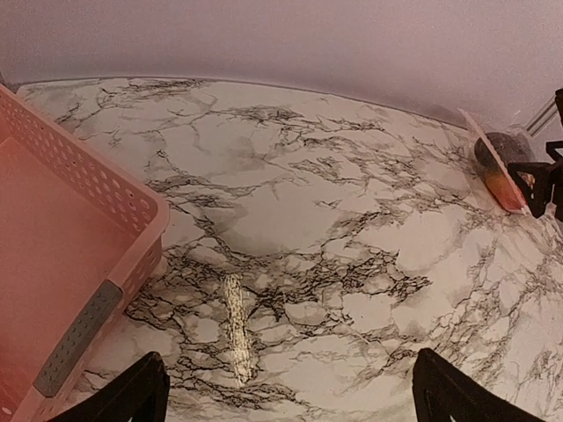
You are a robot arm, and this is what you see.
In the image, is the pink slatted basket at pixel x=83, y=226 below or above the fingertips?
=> above
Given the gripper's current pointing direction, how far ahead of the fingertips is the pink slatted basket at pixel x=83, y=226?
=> 14.4 cm
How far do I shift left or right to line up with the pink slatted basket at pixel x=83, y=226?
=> 19.1 cm to the left
